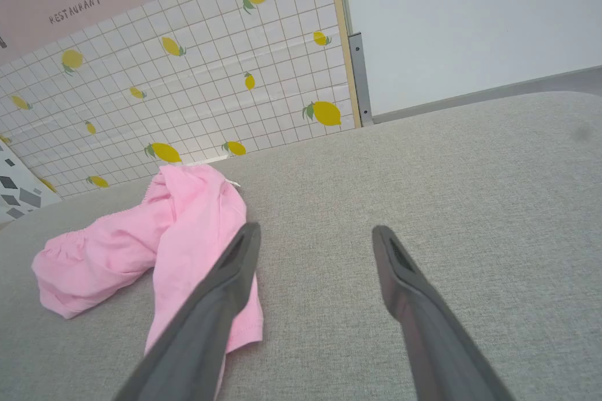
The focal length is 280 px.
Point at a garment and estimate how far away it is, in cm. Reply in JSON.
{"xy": [171, 234], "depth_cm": 24.3}
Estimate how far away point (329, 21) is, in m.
0.736
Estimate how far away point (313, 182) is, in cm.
32.5
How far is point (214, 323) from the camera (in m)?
0.068
